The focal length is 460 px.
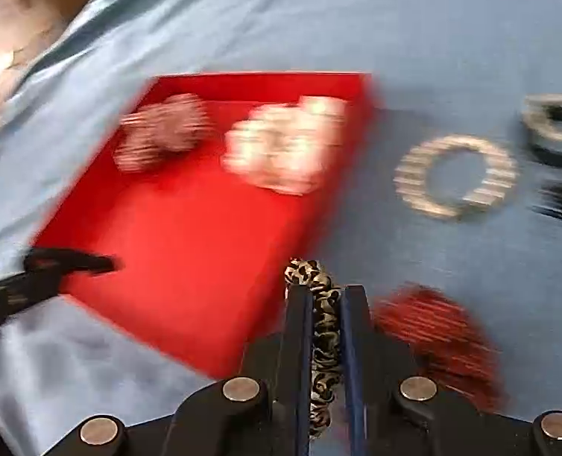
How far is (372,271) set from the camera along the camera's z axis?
0.270 m

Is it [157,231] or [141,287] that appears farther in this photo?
[157,231]

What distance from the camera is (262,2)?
20.67 inches

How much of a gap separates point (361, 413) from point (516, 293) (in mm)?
186

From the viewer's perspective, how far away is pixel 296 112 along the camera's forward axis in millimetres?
329

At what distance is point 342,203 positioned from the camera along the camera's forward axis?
307 mm

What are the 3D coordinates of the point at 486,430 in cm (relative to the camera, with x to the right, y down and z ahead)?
(3.4, 3.6, 6.8)

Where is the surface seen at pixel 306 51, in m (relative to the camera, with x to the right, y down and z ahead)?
(0.024, -0.173, 0.427)

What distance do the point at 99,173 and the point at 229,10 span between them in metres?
0.292

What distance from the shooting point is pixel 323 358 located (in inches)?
4.80

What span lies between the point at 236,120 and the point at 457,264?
23.4 centimetres

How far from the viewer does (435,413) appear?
0.241 ft

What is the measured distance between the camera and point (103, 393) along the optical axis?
28.8 centimetres

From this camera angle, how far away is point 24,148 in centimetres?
56.5

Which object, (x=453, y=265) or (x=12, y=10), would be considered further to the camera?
(x=12, y=10)

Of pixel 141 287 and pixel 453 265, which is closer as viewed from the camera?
pixel 453 265

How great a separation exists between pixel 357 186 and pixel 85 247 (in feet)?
0.795
